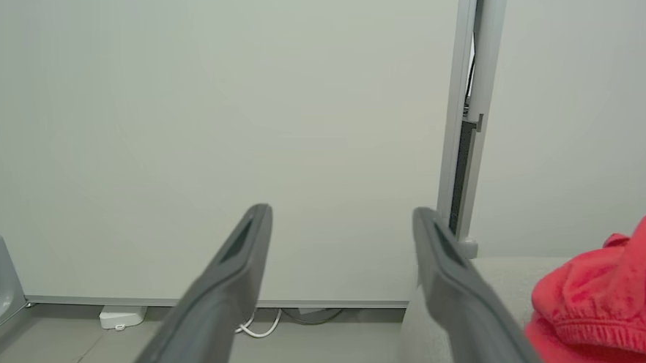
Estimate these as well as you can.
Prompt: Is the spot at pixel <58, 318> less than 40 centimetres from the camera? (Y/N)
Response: N

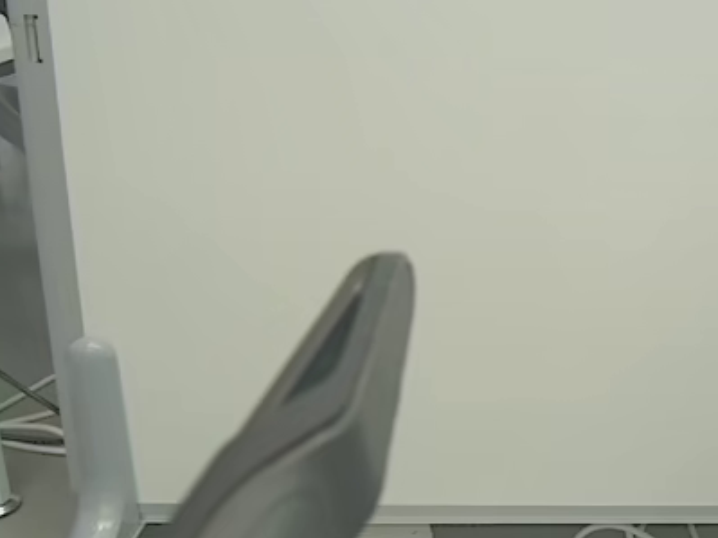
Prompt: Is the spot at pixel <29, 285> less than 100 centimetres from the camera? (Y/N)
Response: N

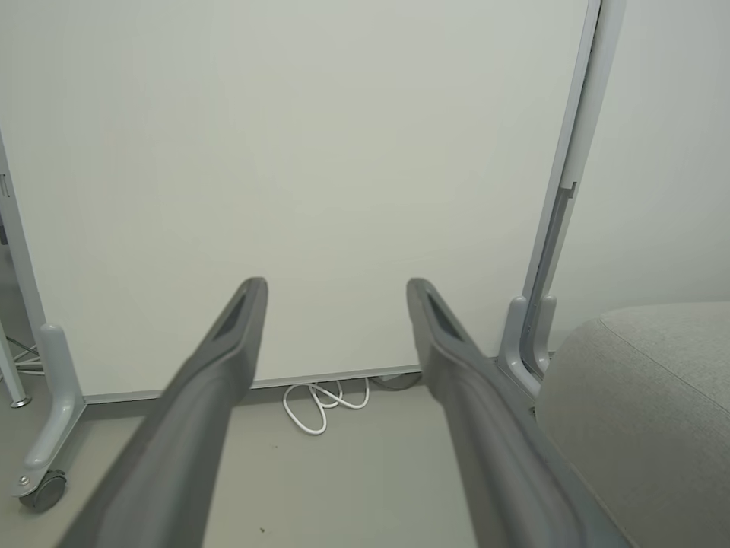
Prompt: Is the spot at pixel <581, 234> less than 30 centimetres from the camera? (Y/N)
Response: N

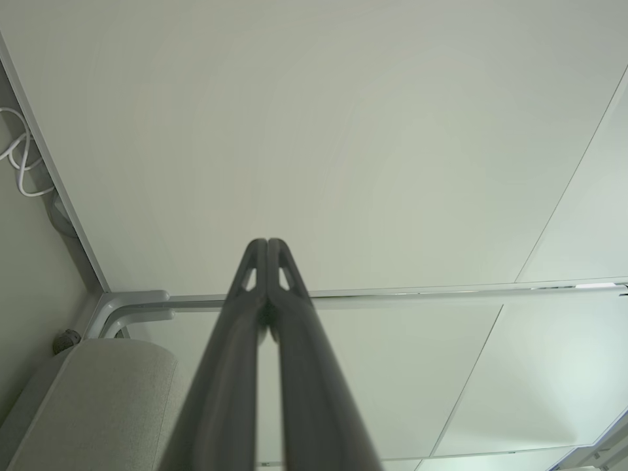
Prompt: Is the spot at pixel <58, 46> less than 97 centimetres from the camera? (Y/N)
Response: Y

